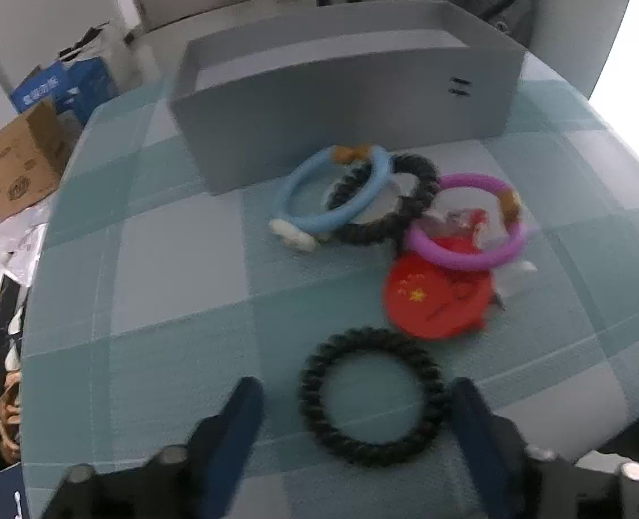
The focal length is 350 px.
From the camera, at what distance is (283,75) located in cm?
13.8

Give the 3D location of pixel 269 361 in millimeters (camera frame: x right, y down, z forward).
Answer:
(-21, 42, 141)

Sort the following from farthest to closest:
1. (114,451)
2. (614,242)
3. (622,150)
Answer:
(622,150)
(614,242)
(114,451)

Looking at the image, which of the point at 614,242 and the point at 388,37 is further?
the point at 388,37

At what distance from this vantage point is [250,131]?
6.23 inches

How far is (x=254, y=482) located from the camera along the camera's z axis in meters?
0.113

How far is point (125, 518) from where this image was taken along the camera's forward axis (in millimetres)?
60

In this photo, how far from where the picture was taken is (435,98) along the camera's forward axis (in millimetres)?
162

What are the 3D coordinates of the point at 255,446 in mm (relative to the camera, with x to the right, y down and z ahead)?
(-27, 73, 121)

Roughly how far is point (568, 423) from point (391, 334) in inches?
3.53

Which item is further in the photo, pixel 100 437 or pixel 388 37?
pixel 388 37

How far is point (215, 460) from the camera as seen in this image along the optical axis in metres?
0.075

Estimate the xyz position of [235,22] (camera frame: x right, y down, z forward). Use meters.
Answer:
(-0.488, -1.303, 1.529)

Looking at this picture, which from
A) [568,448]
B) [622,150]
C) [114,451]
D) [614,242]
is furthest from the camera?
[622,150]

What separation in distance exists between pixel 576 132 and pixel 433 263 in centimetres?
20.4

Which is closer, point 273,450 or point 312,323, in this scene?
point 273,450

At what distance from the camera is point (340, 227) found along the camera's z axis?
151 mm

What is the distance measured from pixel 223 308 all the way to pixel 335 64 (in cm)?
12.2

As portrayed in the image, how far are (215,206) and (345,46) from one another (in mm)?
149

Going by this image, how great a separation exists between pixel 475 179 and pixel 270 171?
0.104 m

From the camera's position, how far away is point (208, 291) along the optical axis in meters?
0.163

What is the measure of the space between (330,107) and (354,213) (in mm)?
55

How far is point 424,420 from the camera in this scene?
0.377ft
